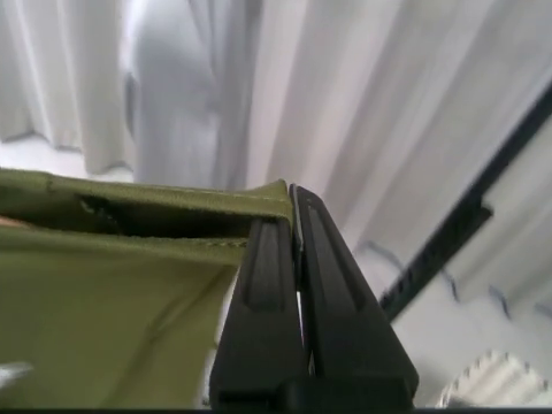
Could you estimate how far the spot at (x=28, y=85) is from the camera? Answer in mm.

It's roughly 1301 mm from the lens.

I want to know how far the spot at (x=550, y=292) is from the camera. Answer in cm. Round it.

That's 133 cm.

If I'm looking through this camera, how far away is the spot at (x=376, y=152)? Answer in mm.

That's 1113 mm.

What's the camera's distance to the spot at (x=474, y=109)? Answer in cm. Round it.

98 cm.

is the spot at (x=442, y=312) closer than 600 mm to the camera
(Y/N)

N

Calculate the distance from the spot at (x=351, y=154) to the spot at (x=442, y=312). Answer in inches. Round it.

They're about 27 in apart.

